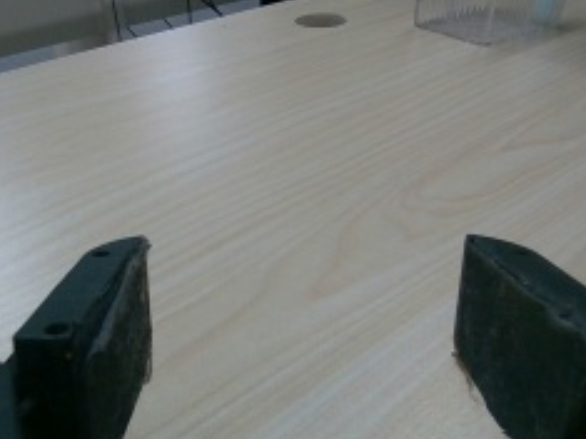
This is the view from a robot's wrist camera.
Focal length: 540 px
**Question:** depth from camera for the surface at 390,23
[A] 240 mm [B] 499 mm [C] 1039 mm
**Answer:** [B]

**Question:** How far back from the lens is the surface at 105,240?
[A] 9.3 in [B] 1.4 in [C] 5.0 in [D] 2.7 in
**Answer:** [A]

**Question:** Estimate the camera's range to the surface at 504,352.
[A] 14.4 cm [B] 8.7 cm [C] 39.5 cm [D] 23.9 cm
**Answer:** [B]

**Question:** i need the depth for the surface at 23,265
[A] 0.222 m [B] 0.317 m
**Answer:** [A]

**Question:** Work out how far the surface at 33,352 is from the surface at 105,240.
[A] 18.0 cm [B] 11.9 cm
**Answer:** [A]

